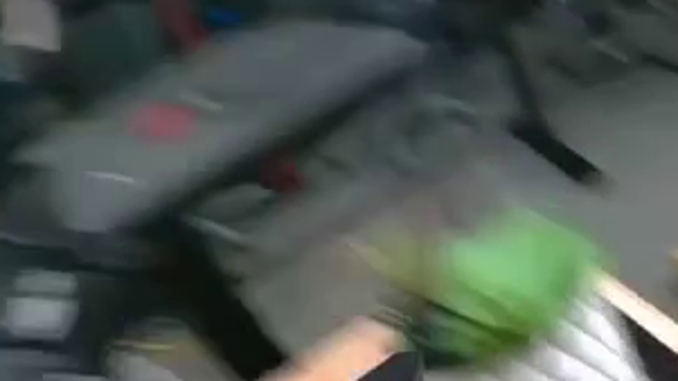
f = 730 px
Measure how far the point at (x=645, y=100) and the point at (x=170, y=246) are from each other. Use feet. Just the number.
7.3
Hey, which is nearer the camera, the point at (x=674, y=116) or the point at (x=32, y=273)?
point at (x=32, y=273)
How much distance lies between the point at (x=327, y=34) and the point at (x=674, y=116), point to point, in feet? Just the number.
5.7
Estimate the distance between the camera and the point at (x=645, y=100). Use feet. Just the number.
8.6
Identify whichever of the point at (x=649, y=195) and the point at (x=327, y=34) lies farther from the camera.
point at (x=649, y=195)
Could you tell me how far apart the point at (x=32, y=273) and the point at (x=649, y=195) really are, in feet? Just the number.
6.3
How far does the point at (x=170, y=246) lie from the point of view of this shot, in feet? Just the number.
2.9
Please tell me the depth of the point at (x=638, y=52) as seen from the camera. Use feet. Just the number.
9.8
